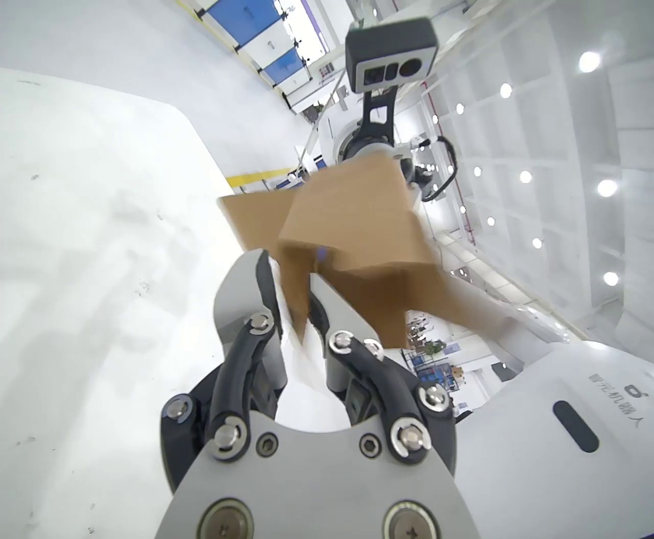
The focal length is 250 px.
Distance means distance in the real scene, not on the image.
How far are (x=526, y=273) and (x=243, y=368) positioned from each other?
314.20 inches

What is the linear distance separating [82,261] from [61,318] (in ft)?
0.23

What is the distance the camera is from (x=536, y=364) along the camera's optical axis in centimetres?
37.1

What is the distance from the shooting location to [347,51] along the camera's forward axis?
0.591 ft

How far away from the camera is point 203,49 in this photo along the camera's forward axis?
2.88 metres

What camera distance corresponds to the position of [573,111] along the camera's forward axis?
139.33 inches

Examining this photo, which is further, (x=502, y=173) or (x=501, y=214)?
(x=501, y=214)

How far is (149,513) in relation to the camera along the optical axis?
0.711 feet

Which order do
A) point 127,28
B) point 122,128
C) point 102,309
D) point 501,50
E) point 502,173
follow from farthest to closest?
point 502,173, point 501,50, point 127,28, point 122,128, point 102,309

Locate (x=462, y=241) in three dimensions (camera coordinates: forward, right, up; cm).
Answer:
(708.7, 424.1, 101.9)

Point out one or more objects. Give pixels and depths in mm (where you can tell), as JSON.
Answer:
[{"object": "counter", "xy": [101, 230], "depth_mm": 294}, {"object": "carton", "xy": [352, 224]}]

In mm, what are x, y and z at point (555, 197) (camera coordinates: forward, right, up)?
(4494, 4651, 1544)

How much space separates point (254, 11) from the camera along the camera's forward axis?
3.46 m

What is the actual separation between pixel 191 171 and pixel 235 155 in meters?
2.37

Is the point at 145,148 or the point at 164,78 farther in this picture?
the point at 164,78

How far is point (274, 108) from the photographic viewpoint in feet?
17.34

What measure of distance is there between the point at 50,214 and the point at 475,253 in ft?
26.95

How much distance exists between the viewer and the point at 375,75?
0.608ft
